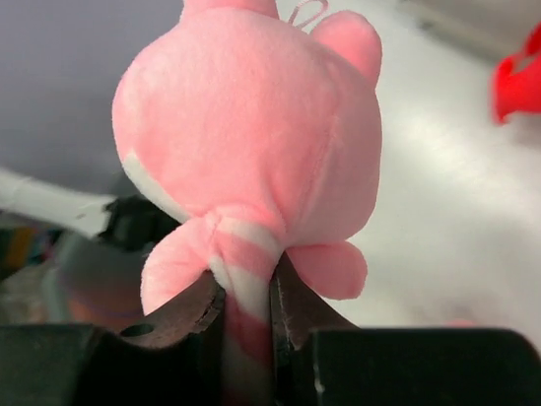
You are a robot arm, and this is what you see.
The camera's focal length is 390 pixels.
does the spot at 252,174 sit further than 5.1 centimetres away from the lens
Answer: yes
does the spot at 459,272 sit further than 20 centimetres away from the lens
Answer: yes
does the spot at 100,173 sit further than 200 centimetres away from the lens
Answer: no
does the spot at 394,64 sit further than 100 centimetres away from the lens
Answer: no
does the spot at 220,173 sit further than 5 centimetres away from the lens
Answer: yes
does the spot at 184,74 sit further than 20 centimetres away from the lens
Answer: no
i need the depth for the spot at 54,158
Give it in centimetres. Number only.
Answer: 81.0
